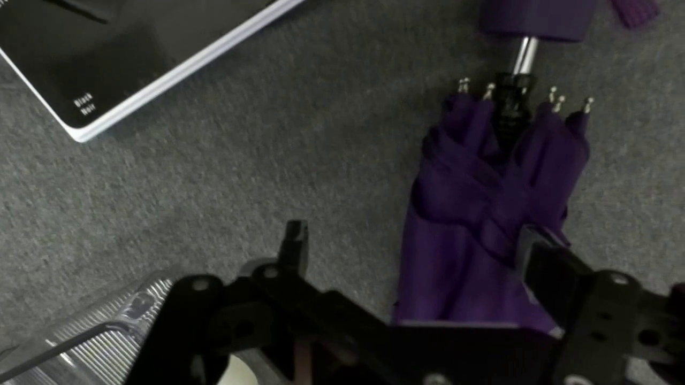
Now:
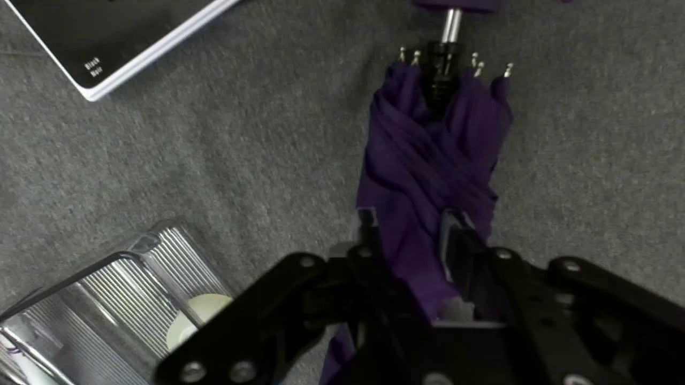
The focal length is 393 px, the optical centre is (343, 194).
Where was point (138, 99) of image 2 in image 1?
[130, 137]
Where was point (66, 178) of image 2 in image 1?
[41, 225]
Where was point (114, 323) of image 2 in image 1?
out of view
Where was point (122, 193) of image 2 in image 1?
[108, 241]
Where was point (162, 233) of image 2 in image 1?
[155, 287]
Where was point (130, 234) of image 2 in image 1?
[116, 287]
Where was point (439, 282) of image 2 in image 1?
hidden
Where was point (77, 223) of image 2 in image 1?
[53, 275]
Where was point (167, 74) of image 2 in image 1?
[166, 106]
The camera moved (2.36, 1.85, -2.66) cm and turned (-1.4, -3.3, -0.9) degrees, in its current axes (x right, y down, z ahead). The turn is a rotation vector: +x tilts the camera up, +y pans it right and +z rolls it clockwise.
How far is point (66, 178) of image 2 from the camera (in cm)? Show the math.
Match in image 1: (41, 225)
Lens distortion: small
Corrected for the turn = (41, 225) rotated by (1.4, 3.3, 0.9) degrees = (76, 210)
Parallax in y = 210 - 178 = 32 px
Pixels from centre = 210 - 194 = 16 px
Depth = (focal length * move down - pixels from centre * move ahead) / parallax = (393 * 1.85 - 16 * (-2.66)) / 32 = (727.05 - (-42.56)) / 32 = 769.61 / 32 = 24.1 cm
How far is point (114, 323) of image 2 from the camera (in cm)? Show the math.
Match in image 1: out of view, so can't triangulate
Depth by eye: about 28.2 cm
